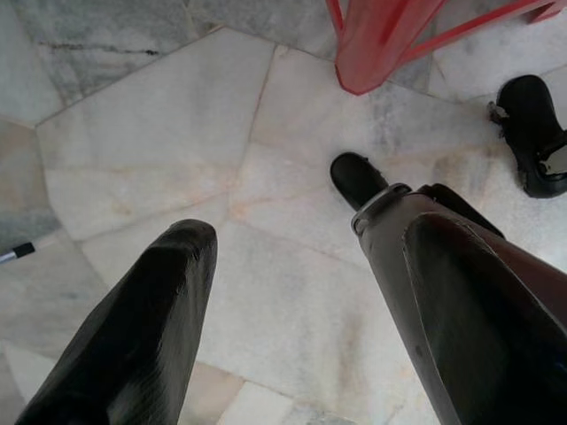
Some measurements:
At what distance from the camera does the red stool leg @ (381,45) appear?
Options: 162 mm | 345 mm
Answer:
345 mm
distance camera the spot at (205,362)
Options: 361 mm | 509 mm | 718 mm
Answer:
718 mm
depth of the spot at (279,66)
Options: 1156 mm | 581 mm
Answer:
581 mm
Give an estimate of the distance between the spot at (253,300) and the red stool leg @ (381,45).
Options: 345 mm | 680 mm | 484 mm
Answer:
484 mm
Does the spot at (206,267) appear deeper in the image than the spot at (15,295)?
Options: Yes | No
Answer:
No
Checking: how far is the spot at (205,362) from the spot at (206,267)?
Options: 701 mm | 463 mm
Answer:
701 mm
